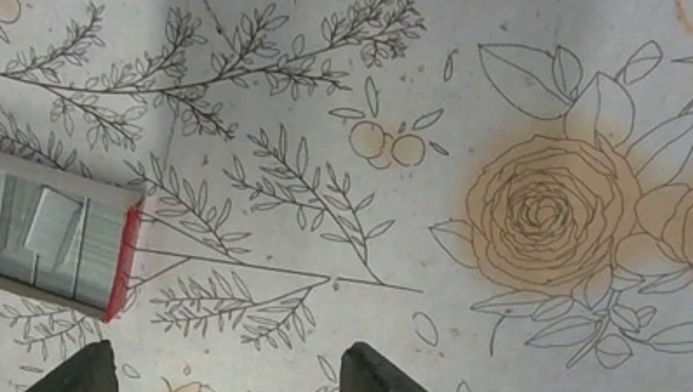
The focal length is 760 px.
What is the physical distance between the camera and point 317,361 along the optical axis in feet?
0.706

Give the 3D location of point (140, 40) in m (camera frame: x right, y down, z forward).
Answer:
(-0.054, -0.040, 0.194)

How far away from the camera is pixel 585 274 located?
0.201 m

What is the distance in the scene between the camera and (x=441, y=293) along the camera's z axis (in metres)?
0.206

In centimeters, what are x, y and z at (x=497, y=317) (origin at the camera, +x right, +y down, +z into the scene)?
(3.9, 3.3, 20.6)

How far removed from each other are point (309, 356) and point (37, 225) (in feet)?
0.281

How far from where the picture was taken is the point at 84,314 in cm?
21.8

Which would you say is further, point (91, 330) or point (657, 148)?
point (91, 330)

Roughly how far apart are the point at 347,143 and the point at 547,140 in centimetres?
4.8

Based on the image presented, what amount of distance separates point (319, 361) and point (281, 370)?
12 mm

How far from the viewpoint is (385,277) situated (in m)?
0.206

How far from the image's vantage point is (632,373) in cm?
20.7

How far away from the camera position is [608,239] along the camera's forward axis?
19.8cm

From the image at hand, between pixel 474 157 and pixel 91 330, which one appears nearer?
pixel 474 157

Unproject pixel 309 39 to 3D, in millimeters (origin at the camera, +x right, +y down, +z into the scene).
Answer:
(-10, -38, 190)

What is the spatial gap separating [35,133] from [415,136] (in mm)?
104

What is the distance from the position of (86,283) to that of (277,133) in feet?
0.230

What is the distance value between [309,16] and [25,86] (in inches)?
3.16

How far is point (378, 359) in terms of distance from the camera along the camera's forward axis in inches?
5.08

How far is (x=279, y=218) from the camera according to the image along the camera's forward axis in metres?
0.204
